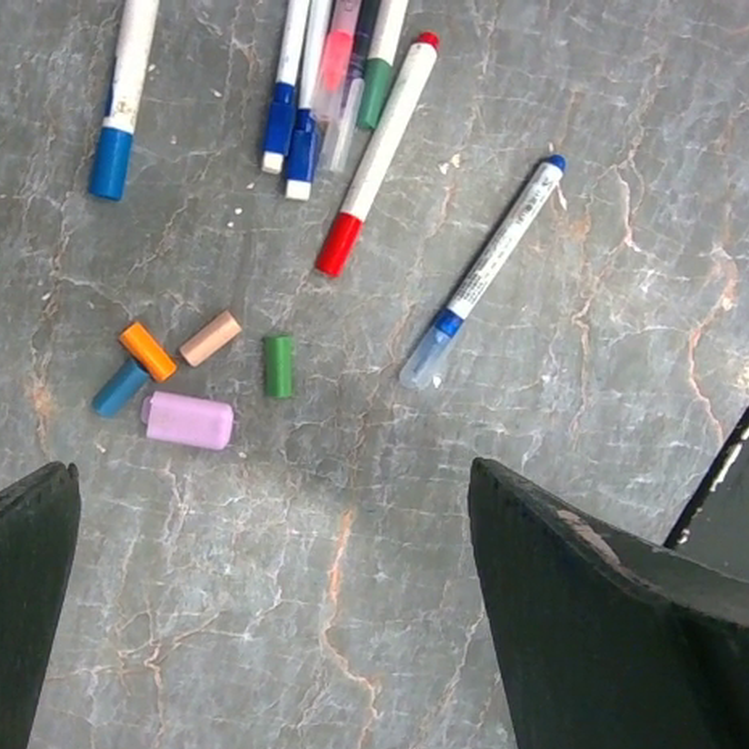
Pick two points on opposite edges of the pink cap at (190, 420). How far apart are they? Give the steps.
Real size ≈ 4.3 cm
Edges: (141, 412), (230, 428)
Size in the image = √((230 - 141)² + (428 - 412)²) = 90 px
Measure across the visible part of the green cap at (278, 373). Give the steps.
Real size ≈ 3.0 cm
Edges: (278, 335), (278, 397)
Size in the image = 397 - 335 = 62 px
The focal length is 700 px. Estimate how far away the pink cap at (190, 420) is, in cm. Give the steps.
Depth = focal length × real size / size in the image = 700 × 4.3 / 90 = 33.4 cm
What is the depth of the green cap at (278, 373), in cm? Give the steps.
Depth = focal length × real size / size in the image = 700 × 3.0 / 62 = 33.9 cm
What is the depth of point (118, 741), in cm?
37.6
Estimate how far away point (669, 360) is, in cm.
36.9
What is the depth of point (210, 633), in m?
0.37
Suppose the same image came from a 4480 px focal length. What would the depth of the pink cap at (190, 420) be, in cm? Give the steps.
Depth = focal length × real size / size in the image = 4480 × 4.3 / 90 = 214.0 cm
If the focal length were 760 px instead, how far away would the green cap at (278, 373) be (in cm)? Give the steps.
Depth = focal length × real size / size in the image = 760 × 3.0 / 62 = 36.8 cm
